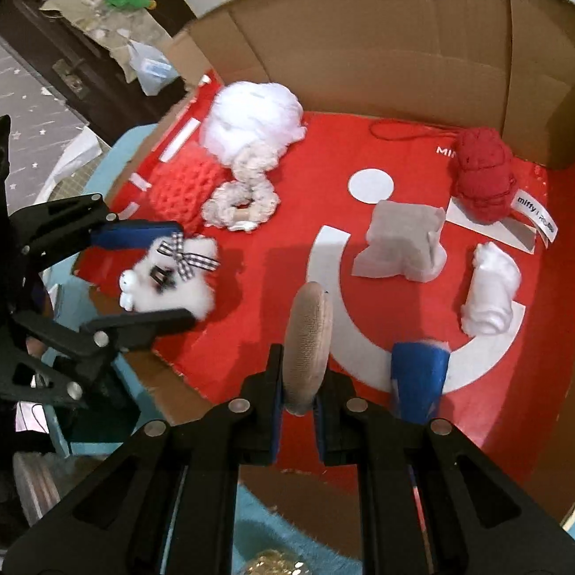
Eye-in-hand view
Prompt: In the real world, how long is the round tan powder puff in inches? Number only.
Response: 1.9

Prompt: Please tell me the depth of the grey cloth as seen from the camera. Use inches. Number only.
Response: 5.5

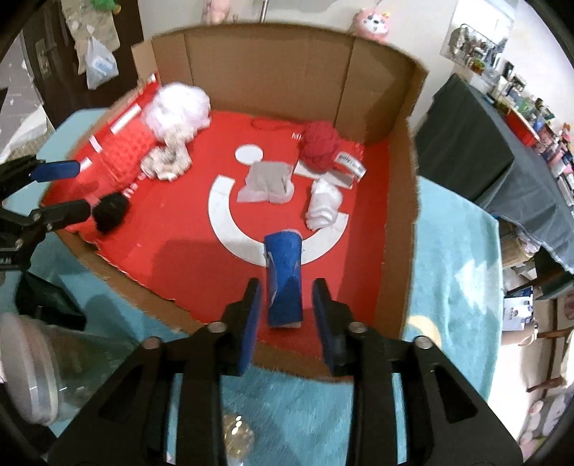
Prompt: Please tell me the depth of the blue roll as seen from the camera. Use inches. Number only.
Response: 6.3

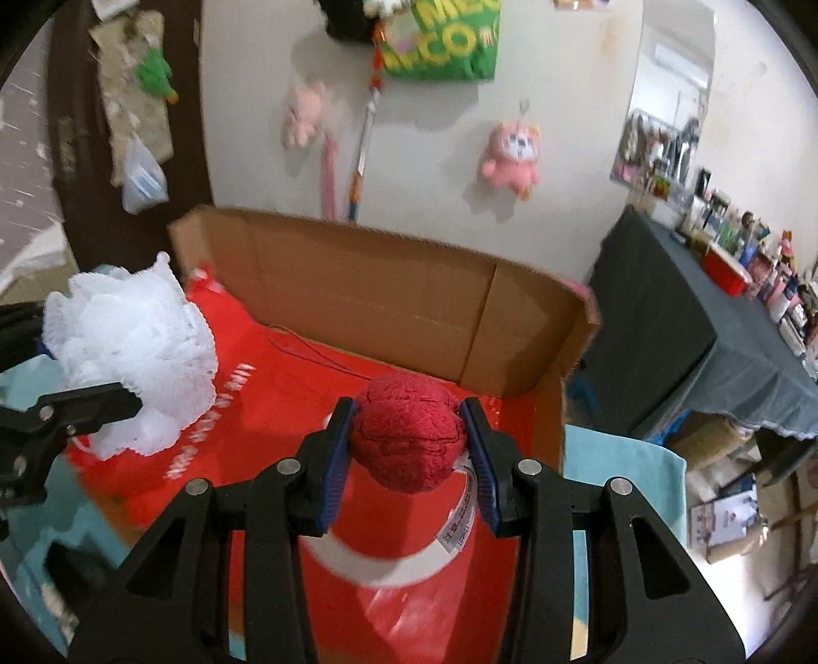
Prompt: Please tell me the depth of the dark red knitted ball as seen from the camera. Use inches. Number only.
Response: 3.2

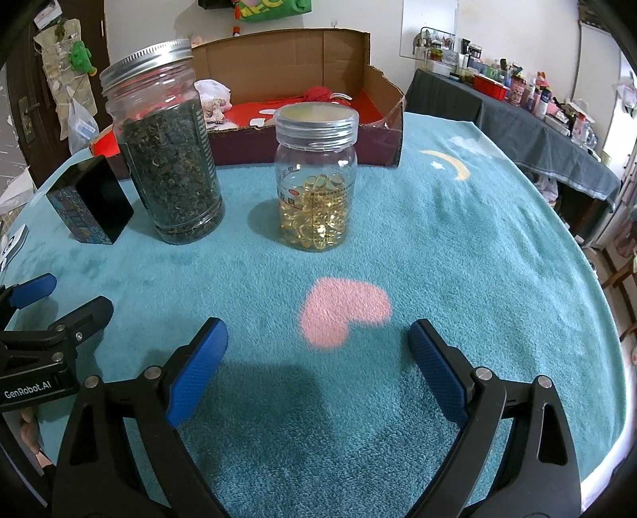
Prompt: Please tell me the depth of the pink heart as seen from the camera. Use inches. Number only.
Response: 4.7

